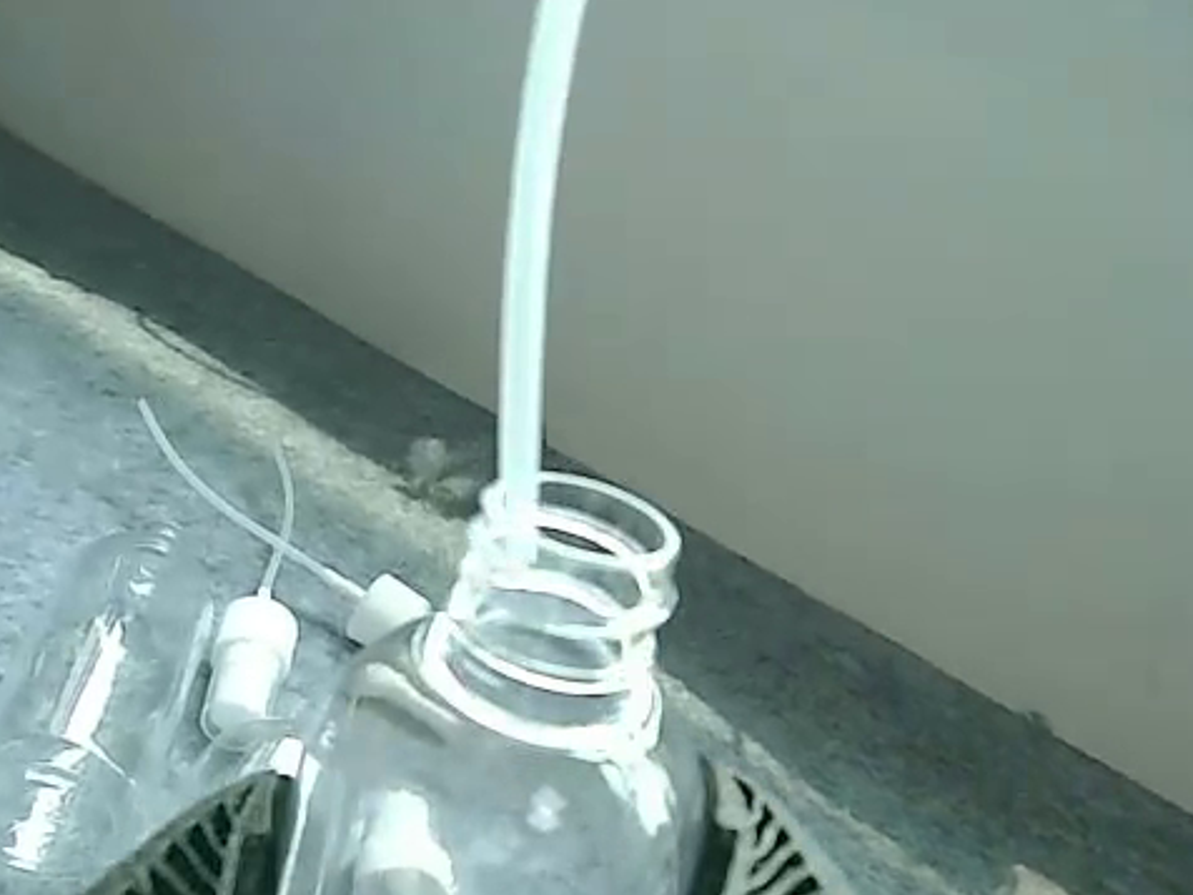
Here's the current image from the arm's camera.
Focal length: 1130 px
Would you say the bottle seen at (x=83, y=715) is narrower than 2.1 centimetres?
no
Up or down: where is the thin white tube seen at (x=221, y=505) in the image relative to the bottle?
up
